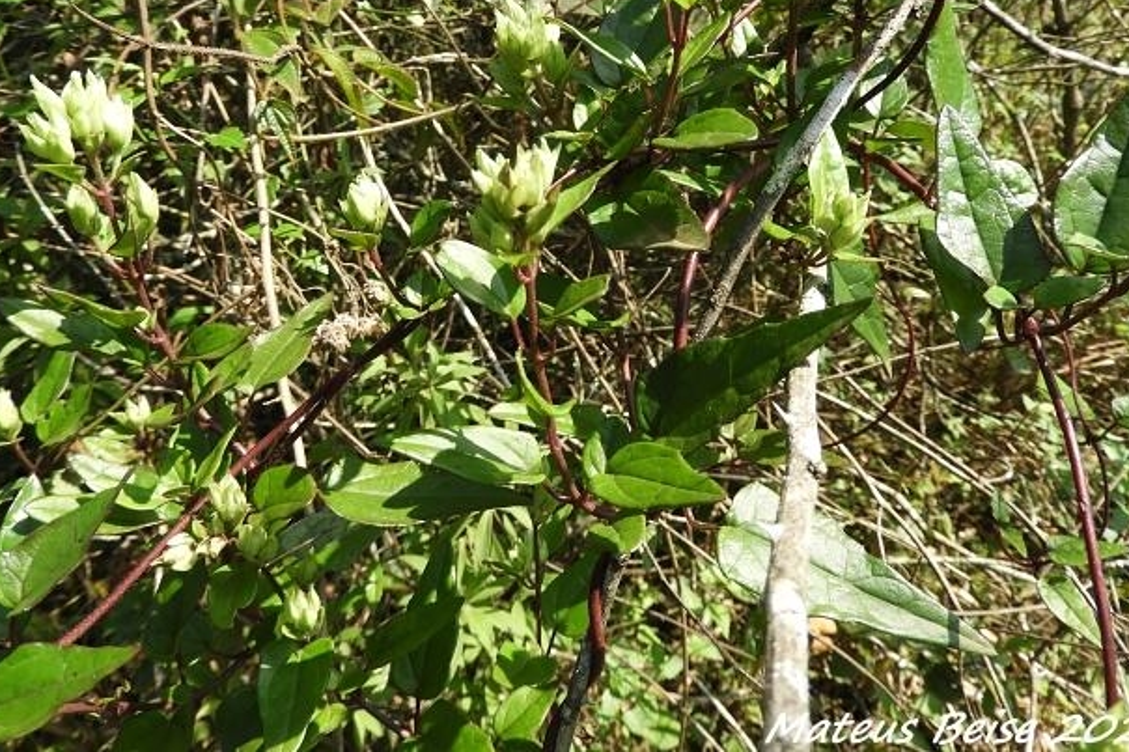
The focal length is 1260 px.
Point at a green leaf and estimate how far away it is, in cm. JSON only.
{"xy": [836, 577], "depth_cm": 46.8}
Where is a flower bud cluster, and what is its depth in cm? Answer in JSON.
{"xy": [835, 198], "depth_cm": 49.4}
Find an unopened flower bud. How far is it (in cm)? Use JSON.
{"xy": [49, 127], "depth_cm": 52.7}
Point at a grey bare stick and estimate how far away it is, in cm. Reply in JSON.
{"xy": [812, 137], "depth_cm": 48.4}
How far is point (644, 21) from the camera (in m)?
0.590
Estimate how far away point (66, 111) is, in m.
0.536
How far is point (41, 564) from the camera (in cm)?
47.2
